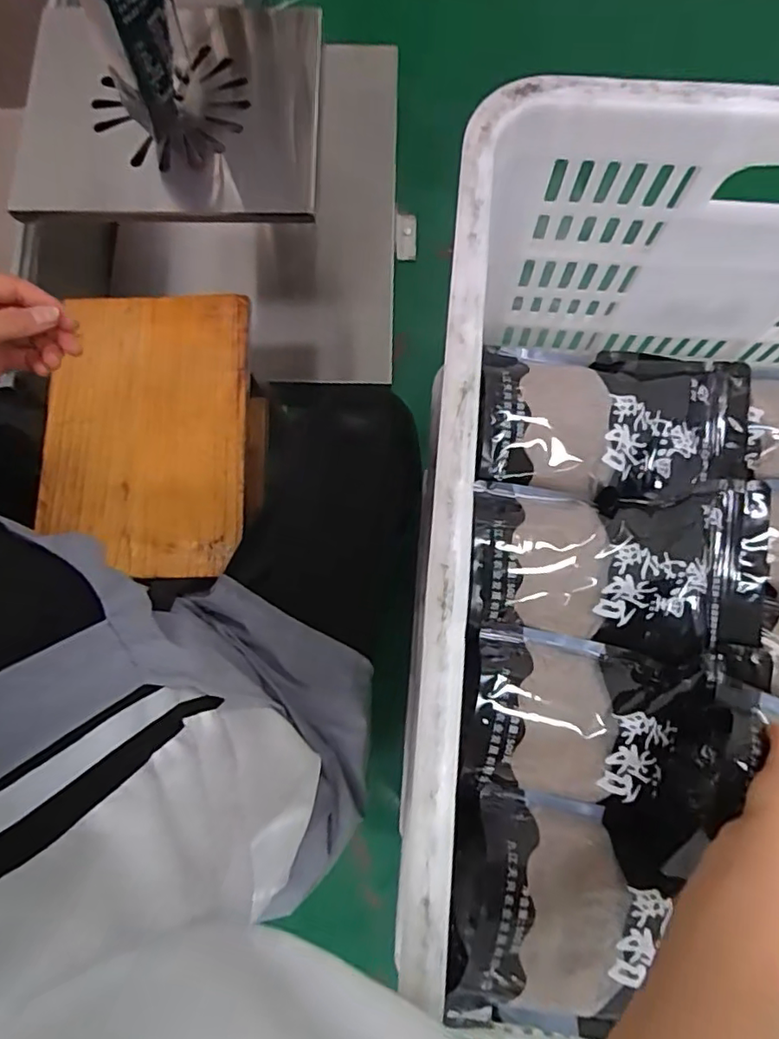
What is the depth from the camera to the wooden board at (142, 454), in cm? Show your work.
Edge pixels: (144, 298), (144, 578)
True span across the view: about 29.4 cm
Span in pixels = 578 - 298 = 280 px
Focal length: about 570 px
Distance = focal length * true span / span in pixels = 570 * 29.4 / 280 = 59.9 cm
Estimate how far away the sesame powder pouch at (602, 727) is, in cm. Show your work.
Edge pixels: (466, 690), (705, 741)
True span across the view: about 18.6 cm
Span in pixels = sqrt((705 - 466)^2 + (741 - 690)^2) = 244 px
Distance = focal length * true span / span in pixels = 570 * 18.6 / 244 = 43.5 cm
